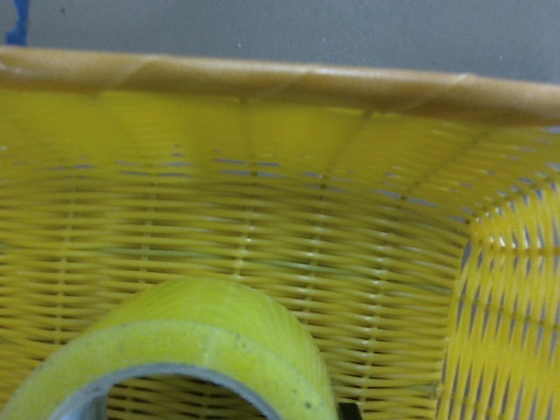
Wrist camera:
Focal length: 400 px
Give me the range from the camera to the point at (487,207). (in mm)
The camera is 165 mm from the point at (487,207).
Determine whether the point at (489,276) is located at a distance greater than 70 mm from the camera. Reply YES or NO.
YES
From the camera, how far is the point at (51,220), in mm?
177 mm or so.
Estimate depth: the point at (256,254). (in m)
Maybe 0.176 m.
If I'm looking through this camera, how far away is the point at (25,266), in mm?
The depth is 178 mm.
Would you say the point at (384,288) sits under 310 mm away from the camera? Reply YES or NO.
YES
